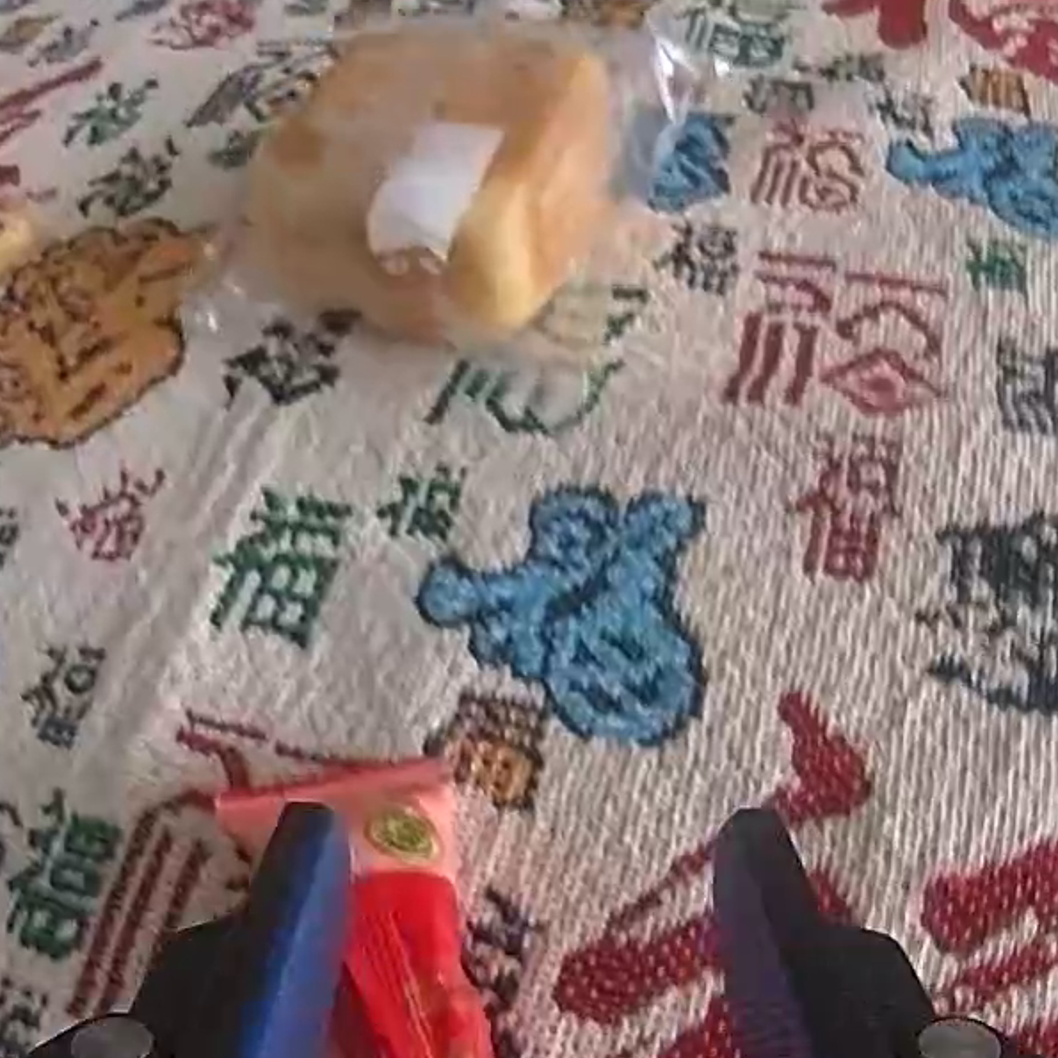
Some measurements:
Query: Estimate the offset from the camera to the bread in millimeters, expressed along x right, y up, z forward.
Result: [-18, 77, 221]
